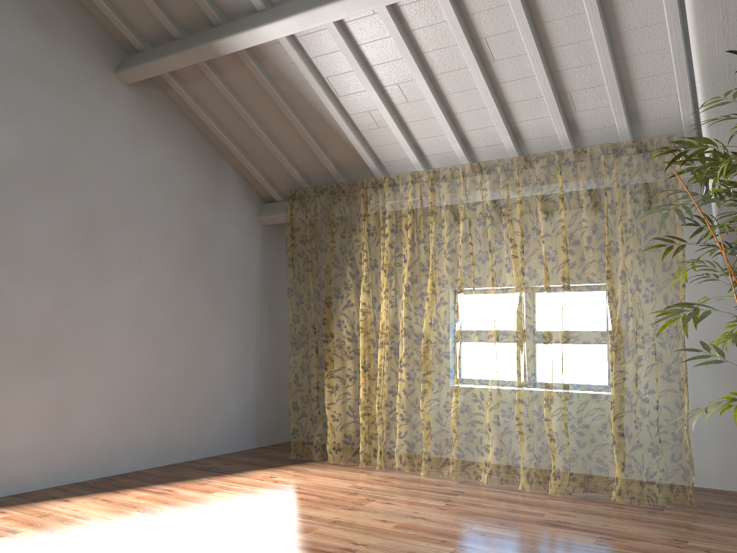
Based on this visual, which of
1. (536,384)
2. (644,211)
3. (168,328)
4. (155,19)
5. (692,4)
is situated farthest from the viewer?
(536,384)

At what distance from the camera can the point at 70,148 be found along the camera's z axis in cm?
488

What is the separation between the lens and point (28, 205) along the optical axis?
15.1ft

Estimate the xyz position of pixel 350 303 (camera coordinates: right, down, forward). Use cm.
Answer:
(-44, 67, 1590)

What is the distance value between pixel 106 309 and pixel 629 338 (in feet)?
28.0

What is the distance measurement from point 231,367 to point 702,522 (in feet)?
13.7

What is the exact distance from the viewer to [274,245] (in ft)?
22.6

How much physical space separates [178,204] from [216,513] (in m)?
2.89

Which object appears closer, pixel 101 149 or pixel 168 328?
pixel 101 149

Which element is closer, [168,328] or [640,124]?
[640,124]

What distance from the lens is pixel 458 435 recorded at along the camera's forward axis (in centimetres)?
1343

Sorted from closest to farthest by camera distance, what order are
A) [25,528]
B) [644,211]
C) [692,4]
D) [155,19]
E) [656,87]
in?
1. [692,4]
2. [25,528]
3. [656,87]
4. [155,19]
5. [644,211]

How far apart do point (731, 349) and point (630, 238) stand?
22.0 ft

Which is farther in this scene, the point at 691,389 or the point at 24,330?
the point at 691,389

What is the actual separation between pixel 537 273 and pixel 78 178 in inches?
386

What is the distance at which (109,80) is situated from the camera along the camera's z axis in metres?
5.21

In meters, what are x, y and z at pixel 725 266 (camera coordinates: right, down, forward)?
(2.75, -0.07, 4.91)

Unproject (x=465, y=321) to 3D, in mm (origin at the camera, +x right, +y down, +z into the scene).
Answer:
(2122, 986, 13994)

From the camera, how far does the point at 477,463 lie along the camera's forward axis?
12971mm

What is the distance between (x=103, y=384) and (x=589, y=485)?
29.7ft

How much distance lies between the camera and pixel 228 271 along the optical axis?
629cm

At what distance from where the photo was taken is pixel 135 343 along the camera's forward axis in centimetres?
532

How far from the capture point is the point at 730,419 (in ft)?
16.0
